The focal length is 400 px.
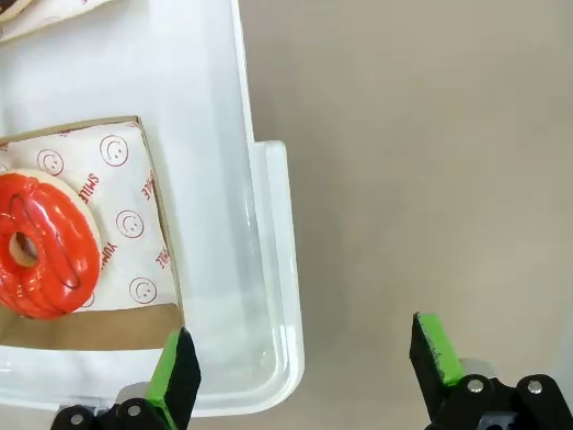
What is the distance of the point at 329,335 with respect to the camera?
0.887ft

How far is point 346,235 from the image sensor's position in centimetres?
25.1

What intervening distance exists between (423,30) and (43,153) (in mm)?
239

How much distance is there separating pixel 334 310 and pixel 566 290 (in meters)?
0.240

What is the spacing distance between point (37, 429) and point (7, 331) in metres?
0.137

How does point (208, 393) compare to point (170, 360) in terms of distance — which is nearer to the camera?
point (170, 360)

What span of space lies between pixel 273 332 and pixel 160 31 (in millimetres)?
198

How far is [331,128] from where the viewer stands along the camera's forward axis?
0.229m

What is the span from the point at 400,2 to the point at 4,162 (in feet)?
0.846

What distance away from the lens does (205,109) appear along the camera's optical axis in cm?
20.7

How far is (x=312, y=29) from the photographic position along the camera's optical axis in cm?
20.9

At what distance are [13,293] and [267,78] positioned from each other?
0.649ft

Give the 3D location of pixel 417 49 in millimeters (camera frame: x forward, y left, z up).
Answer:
(226, -83, 103)

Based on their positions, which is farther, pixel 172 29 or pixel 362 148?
pixel 362 148

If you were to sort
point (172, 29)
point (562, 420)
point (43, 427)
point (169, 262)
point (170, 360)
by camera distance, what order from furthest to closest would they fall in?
point (43, 427) > point (169, 262) > point (172, 29) > point (170, 360) > point (562, 420)

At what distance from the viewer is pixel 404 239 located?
262 millimetres

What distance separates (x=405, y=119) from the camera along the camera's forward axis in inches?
9.32

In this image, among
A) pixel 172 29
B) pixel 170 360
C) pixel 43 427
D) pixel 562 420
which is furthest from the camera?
pixel 43 427

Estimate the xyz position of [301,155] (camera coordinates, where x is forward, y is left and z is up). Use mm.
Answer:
(228, -9, 34)

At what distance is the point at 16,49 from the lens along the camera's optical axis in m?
0.172

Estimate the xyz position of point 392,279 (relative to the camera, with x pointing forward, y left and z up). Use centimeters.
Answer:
(26.9, -7.4, -4.4)

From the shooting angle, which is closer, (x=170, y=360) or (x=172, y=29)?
(x=170, y=360)

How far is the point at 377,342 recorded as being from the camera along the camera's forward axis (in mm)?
283
